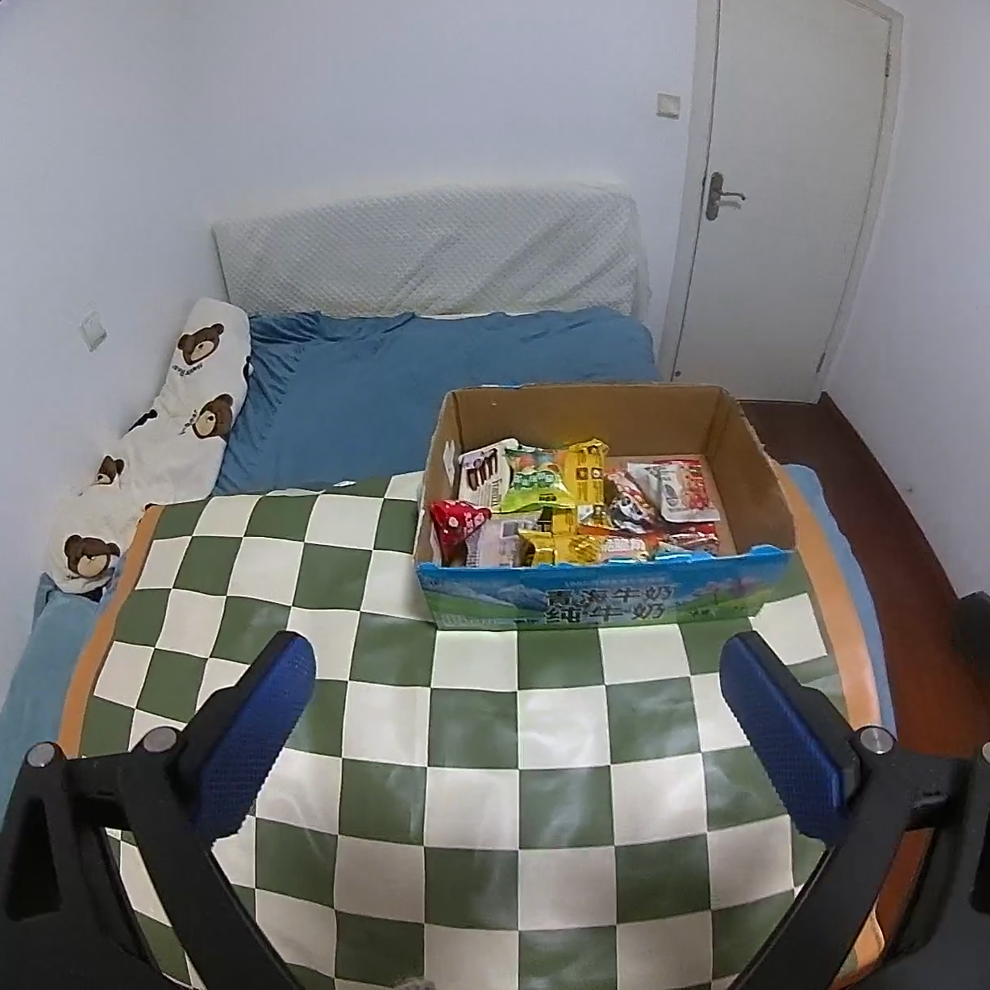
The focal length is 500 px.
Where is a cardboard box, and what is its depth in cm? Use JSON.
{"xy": [652, 420], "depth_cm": 58.1}
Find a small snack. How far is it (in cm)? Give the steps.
Location: (455, 518)
Edge pixels: (433, 503), (469, 537)
Span in pixels = sqrt((469 - 433)^2 + (537 - 503)^2) = 50 px
Physical span ≈ 4.9 cm
Depth = focal length * physical span / span in pixels = 500 * 4.9 / 50 = 49.0 cm
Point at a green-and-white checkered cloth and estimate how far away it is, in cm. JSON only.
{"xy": [544, 809], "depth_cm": 35.1}
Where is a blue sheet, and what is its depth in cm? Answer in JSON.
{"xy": [343, 398], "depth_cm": 131.4}
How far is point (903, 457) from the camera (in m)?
1.592
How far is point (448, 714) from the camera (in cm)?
40.6
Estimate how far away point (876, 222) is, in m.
1.450
